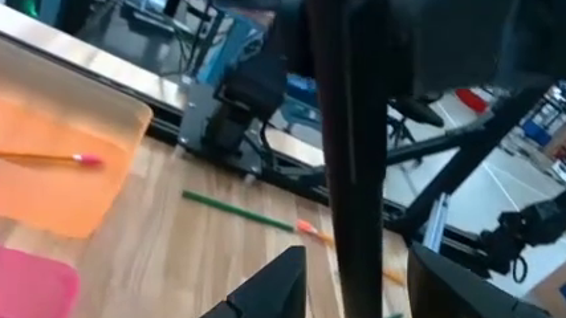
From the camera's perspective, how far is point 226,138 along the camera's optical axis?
2.095 ft

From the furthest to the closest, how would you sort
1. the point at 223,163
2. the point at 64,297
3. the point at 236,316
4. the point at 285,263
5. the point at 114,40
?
the point at 114,40 → the point at 223,163 → the point at 64,297 → the point at 285,263 → the point at 236,316

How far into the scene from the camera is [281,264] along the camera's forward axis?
0.09 meters

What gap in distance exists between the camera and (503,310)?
6.6cm

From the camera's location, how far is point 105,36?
250.9 centimetres

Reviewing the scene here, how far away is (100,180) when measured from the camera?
503 mm

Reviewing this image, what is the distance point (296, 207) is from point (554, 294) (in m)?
3.11

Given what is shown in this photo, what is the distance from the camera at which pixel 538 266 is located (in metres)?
3.31

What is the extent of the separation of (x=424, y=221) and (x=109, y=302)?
1.767ft

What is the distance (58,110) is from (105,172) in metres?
0.11

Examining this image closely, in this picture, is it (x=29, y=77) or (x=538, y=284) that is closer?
(x=29, y=77)

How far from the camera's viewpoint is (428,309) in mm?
85

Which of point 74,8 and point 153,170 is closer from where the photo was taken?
point 153,170

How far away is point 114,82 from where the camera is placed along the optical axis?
667 millimetres

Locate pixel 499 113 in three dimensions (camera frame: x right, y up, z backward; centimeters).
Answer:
(33.0, 7.0, -63.3)

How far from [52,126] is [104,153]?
6.3 cm

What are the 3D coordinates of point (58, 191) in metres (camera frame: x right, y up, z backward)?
(-0.229, -0.034, -0.462)
